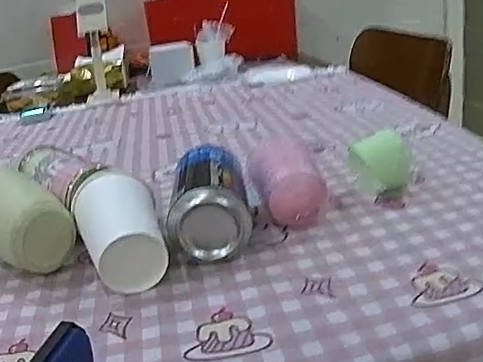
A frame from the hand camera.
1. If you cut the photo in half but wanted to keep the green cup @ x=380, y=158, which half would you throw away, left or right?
left
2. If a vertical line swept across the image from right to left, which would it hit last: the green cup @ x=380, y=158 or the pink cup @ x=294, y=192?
the pink cup
